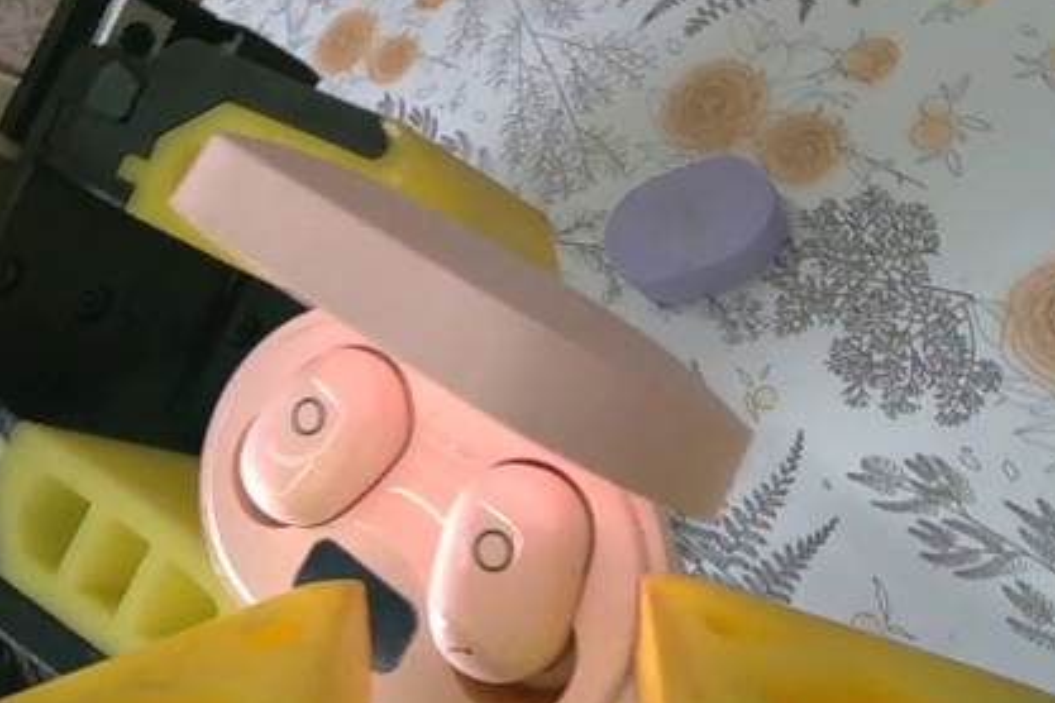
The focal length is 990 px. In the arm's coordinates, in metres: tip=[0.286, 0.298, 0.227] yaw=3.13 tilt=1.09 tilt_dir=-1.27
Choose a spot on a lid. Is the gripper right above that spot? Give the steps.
Lid: pixel (479, 319)
Where the gripper would land: (521, 632)
Gap right in the picture ≈ 0.017 m (measured parallel to the ground, though from here the point appears left of the landing spot)
Gap up in the picture ≈ 0.014 m
Picture right, in the arm's axes = (cos(yaw), sin(yaw)) = (cos(3.13), sin(3.13)) = (-1.000, 0.012)
Picture up, in the arm's axes = (-sin(yaw), cos(yaw)) = (-0.012, -1.000)
Move = gap right · picture right + gap up · picture up = 0.017 · (-1.000, 0.012) + 0.014 · (-0.012, -1.000) = (-0.017, -0.014) m
Goal = tip + move = (0.286, 0.298) + (-0.017, -0.014) = (0.269, 0.284) m
Distance to move = √((-0.017)² + (-0.014)²) = 0.022 m
Lined up (within 0.02 m)? 0.022 ≥ 0.02, so no
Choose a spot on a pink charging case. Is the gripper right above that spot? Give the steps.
Pink charging case: pixel (497, 413)
Where the gripper would land: (521, 632)
Gap right in the picture ≈ 0.016 m (measured parallel to the ground, though from here the point appears left of the landing spot)
Gap up in the picture ≈ 0.008 m
Picture right, in the arm's axes = (cos(yaw), sin(yaw)) = (cos(3.13), sin(3.13)) = (-1.000, 0.012)
Picture up, in the arm's axes = (-sin(yaw), cos(yaw)) = (-0.012, -1.000)
Move = gap right · picture right + gap up · picture up = 0.016 · (-1.000, 0.012) + 0.008 · (-0.012, -1.000) = (-0.016, -0.008) m
Goal = tip + move = (0.286, 0.298) + (-0.016, -0.008) = (0.270, 0.290) m
Distance to move = √((-0.016)² + (-0.008)²) = 0.018 m
Lined up (within 0.02 m)? 0.018 < 0.02, so yes
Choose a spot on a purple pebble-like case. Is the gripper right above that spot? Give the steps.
Purple pebble-like case: pixel (699, 226)
Where the gripper would land: (521, 632)
Gap right in the picture ≈ -0.026 m (measured parallel to the ground, though from here the point appears right of the landing spot)
Gap up in the picture ≈ 0.159 m
Picture right, in the arm's axes = (cos(yaw), sin(yaw)) = (cos(3.13), sin(3.13)) = (-1.000, 0.012)
Picture up, in the arm's axes = (-sin(yaw), cos(yaw)) = (-0.012, -1.000)
Move = gap right · picture right + gap up · picture up = -0.026 · (-1.000, 0.012) + 0.159 · (-0.012, -1.000) = (0.024, -0.159) m
Goal = tip + move = (0.286, 0.298) + (0.024, -0.159) = (0.310, 0.139) m
Distance to move = √(0.024² + (-0.159)²) = 0.161 m
Lined up (within 0.02 m)? 0.161 ≥ 0.02, so no
